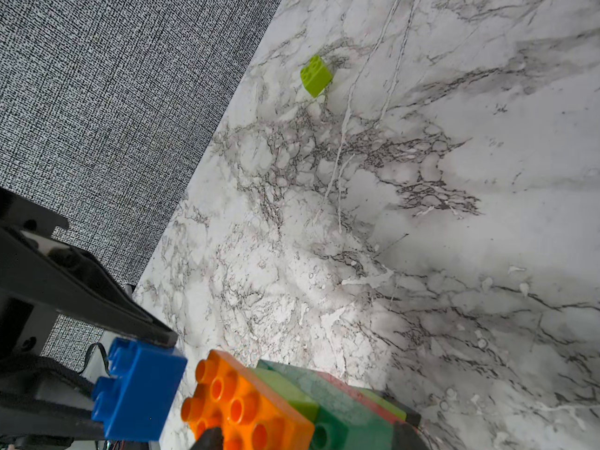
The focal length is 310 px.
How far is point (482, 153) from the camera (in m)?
0.219
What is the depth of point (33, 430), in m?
0.117
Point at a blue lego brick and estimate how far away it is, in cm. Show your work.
Position in the image: (134, 396)
Endpoints: (99, 378), (170, 404)
Apparent size = √((170 - 99)² + (404 - 378)²) = 76 px
Actual size ≈ 2.9 cm
Depth = focal length × actual size / apparent size = 310 × 2.9 / 76 = 11.8 cm
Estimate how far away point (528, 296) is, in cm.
17.3
